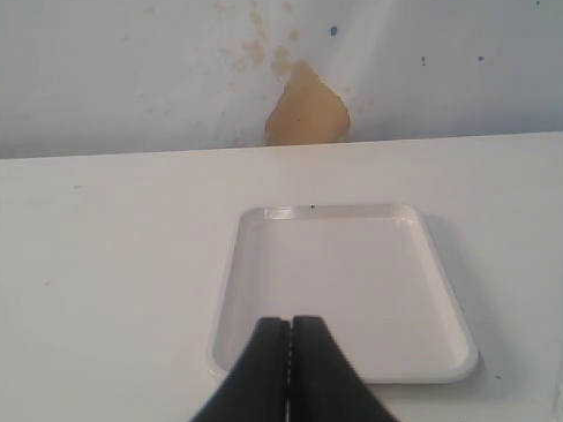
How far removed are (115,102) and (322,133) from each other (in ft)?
0.874

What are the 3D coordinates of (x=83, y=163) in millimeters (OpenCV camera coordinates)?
(-243, -59, 698)

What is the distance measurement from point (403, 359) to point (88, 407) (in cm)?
20.6

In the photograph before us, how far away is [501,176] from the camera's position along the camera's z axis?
609 millimetres

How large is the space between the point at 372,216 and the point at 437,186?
0.098 meters

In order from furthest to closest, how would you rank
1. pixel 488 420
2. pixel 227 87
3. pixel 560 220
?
pixel 227 87 → pixel 560 220 → pixel 488 420

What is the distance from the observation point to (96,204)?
60.2 cm

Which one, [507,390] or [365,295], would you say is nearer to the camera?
[507,390]

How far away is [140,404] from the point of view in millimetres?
362

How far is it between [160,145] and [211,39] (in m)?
0.158

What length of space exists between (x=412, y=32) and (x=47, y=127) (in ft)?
1.552

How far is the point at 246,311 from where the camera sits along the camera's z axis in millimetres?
435

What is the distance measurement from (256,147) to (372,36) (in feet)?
0.663

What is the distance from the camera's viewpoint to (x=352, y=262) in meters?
0.485

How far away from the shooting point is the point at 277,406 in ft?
0.273

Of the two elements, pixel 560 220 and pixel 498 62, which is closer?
pixel 560 220

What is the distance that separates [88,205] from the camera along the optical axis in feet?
1.969

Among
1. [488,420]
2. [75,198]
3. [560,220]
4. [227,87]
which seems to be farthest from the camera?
[227,87]

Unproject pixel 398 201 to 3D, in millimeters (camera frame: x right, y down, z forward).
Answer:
(118, -10, 573)

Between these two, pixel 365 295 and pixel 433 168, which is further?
pixel 433 168

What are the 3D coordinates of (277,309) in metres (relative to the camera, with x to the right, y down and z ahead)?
(-0.003, 0.075, 0.434)

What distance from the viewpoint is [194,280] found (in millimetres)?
474

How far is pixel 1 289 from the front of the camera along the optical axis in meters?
0.476
